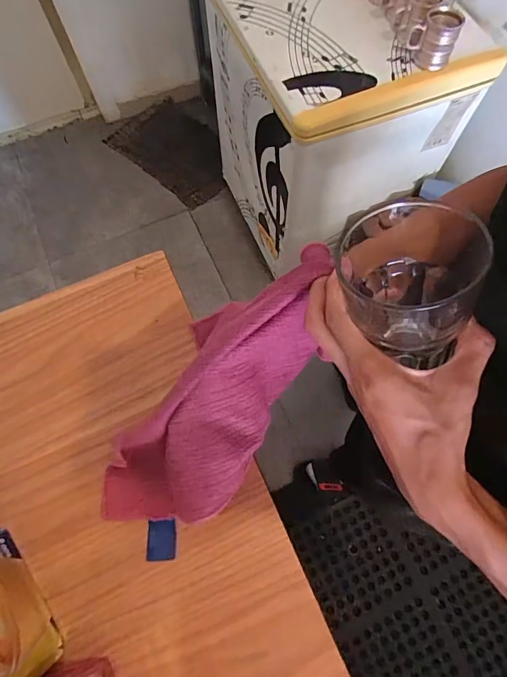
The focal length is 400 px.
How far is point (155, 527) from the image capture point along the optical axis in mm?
384

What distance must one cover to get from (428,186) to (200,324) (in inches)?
40.53

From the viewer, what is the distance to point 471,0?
0.80 meters

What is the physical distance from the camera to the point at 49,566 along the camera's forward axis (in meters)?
0.38

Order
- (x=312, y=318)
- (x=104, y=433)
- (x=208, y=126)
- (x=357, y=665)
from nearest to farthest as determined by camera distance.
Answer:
(x=312, y=318)
(x=104, y=433)
(x=357, y=665)
(x=208, y=126)

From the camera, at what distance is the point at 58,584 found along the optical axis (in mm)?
376

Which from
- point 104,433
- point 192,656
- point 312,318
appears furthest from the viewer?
point 104,433

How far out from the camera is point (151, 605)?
369 mm

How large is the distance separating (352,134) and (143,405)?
74.7 cm

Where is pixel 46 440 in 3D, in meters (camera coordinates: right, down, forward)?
(-0.208, 0.100, 0.414)

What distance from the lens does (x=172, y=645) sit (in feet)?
1.18

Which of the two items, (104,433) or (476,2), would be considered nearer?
(104,433)

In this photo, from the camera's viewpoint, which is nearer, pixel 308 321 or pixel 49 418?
pixel 308 321

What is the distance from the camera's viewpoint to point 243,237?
1607 millimetres

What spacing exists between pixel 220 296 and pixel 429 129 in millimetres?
865

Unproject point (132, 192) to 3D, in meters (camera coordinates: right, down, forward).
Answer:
(-0.526, -0.643, 1.704)

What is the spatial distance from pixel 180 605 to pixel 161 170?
1.80 m

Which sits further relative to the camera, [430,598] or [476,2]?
[430,598]

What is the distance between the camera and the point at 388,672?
3.838ft

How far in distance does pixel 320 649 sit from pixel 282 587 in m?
0.06

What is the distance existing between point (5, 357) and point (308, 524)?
1085 millimetres

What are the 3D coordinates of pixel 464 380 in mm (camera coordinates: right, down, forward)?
(133, 25, 250)

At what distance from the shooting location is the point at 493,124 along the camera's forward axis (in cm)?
99.2
